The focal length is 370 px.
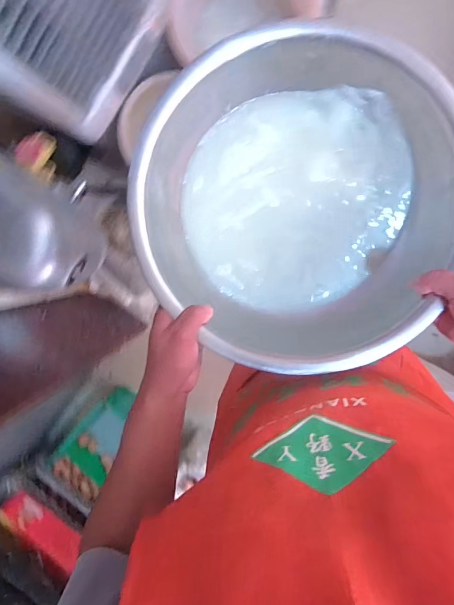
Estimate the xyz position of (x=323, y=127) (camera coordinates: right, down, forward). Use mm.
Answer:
(117, -211, 439)

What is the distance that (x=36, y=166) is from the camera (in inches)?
25.57

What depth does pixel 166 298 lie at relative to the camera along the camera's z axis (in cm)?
40.1

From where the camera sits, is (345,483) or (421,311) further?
(421,311)

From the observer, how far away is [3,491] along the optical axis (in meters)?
1.217

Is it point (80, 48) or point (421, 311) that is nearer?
point (421, 311)

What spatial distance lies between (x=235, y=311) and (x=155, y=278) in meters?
0.100

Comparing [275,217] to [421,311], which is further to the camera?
[275,217]

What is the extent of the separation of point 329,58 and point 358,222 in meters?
0.185

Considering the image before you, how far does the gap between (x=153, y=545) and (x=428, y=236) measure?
401 mm

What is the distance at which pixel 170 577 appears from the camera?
23.4 cm

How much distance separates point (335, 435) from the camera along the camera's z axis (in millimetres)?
302

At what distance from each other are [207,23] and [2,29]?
0.567 meters

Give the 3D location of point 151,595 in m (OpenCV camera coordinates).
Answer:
(-0.047, 0.183, 0.230)

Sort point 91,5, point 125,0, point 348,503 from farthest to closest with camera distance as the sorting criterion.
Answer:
point 125,0, point 91,5, point 348,503

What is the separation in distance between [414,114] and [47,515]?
1.430 m

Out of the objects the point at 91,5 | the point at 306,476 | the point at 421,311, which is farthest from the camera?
the point at 91,5

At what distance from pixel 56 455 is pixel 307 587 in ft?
4.926

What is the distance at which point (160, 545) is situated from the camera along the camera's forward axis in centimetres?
25.8

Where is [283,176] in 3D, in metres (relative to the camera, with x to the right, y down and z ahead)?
(0.073, -0.161, 0.465)

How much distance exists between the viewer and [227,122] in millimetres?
441

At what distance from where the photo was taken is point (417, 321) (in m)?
0.376

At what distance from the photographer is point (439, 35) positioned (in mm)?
1199
